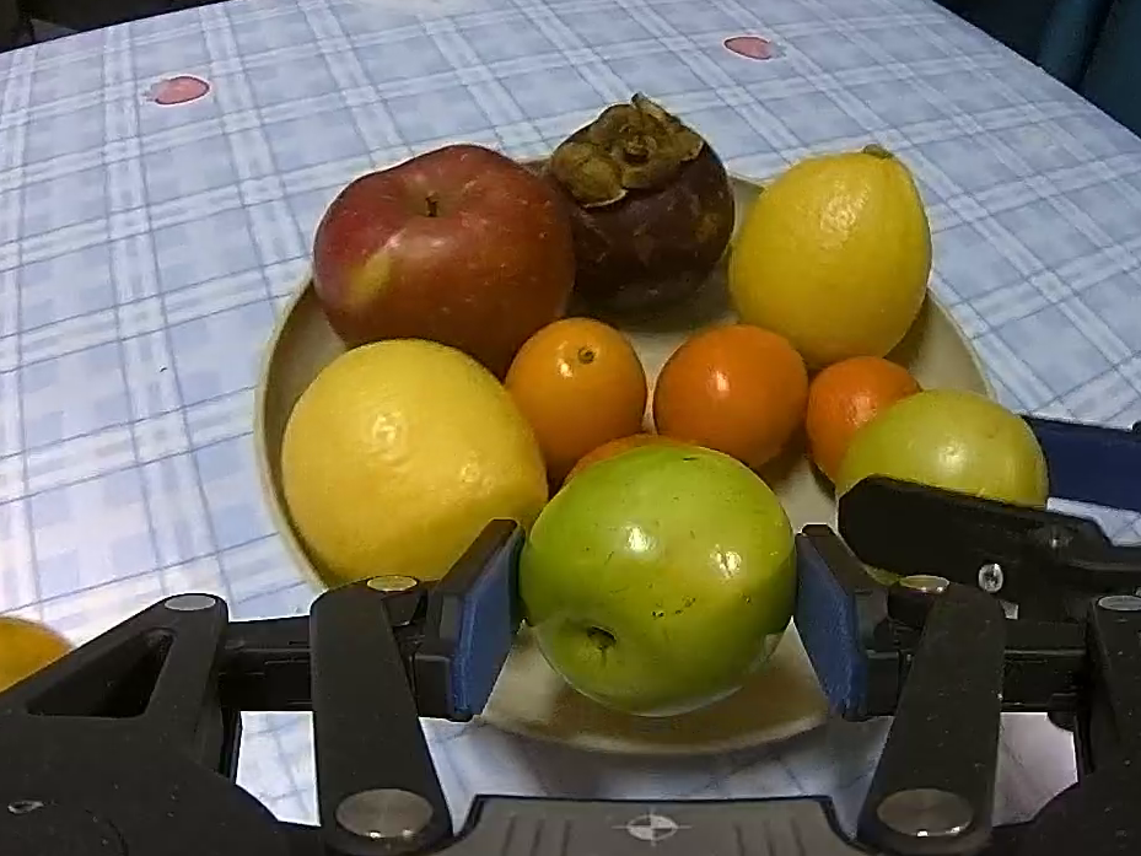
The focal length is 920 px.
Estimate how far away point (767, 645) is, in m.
0.131
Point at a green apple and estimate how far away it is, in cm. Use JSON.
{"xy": [657, 577], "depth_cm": 12.4}
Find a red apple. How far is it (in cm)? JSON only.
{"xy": [443, 258], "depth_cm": 20.3}
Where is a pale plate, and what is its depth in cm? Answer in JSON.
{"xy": [278, 355], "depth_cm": 21.3}
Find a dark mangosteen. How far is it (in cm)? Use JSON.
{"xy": [654, 215], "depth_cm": 23.9}
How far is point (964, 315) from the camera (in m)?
0.298
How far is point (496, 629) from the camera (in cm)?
11.8
